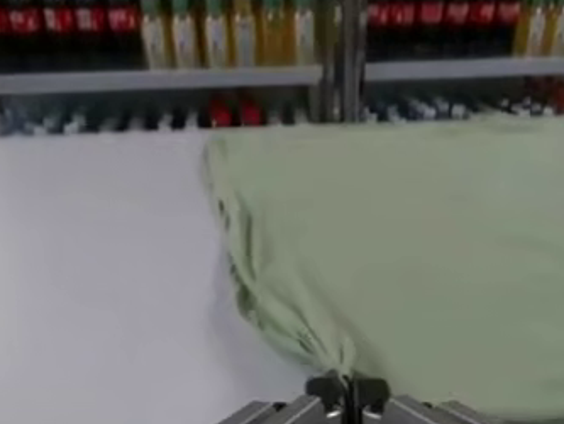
**Question:** From the camera's point of view, which is nearer: the spot at (178,204) or the spot at (402,63)?
**Answer:** Of the spot at (178,204) and the spot at (402,63), nearest the camera position is the spot at (178,204).

**Question:** From the camera's point of view, which is nearer: the spot at (131,407) or the spot at (268,304)?
**Answer:** Of the spot at (131,407) and the spot at (268,304), nearest the camera position is the spot at (131,407).

**Question:** From the camera's point of view, which is nearer: the spot at (454,241) or the spot at (395,24)?
**Answer:** Of the spot at (454,241) and the spot at (395,24), nearest the camera position is the spot at (454,241).

**Question:** Estimate depth: the spot at (541,272). (Unit: cm) Round it.
**Answer:** From the viewpoint of this photo, the spot at (541,272) is 34 centimeters away.

**Question:** How much distance lies between the spot at (131,407) and the spot at (402,63), point to point in cm? Round it.
**Answer:** The direct distance between the spot at (131,407) and the spot at (402,63) works out to 129 centimeters.

